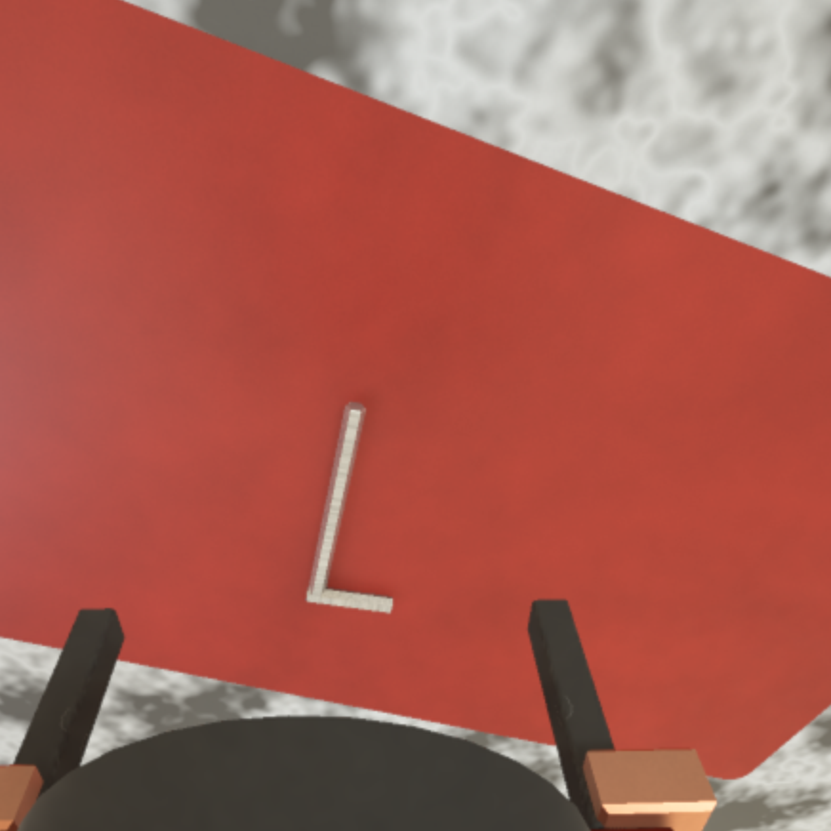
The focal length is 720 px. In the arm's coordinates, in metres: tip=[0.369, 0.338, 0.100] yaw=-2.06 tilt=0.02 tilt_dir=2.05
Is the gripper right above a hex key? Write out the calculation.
Hex key: pixel (334, 521)
Spot straight below the gripper: (341, 403)
Error right in the picture ≈ -0.003 m
Error up in the picture ≈ -0.043 m
Picture right, in the arm's axes = (cos(yaw), sin(yaw)) = (cos(-2.06), sin(-2.06)) = (-0.470, -0.883)
Picture up, in the arm's axes = (-sin(yaw), cos(yaw)) = (0.883, -0.470)
Move = error right · picture right + error up · picture up = -0.003 · (-0.470, -0.883) + (-0.043) · (0.883, -0.470) = (-0.037, 0.023) m
Target = tip + move = (0.369, 0.338) + (-0.037, 0.023) = (0.332, 0.361) m
Length of the move = √((-0.037)² + 0.023²) = 0.044 m
Lined up (within 0.02 m)? 0.044 ≥ 0.02, so no
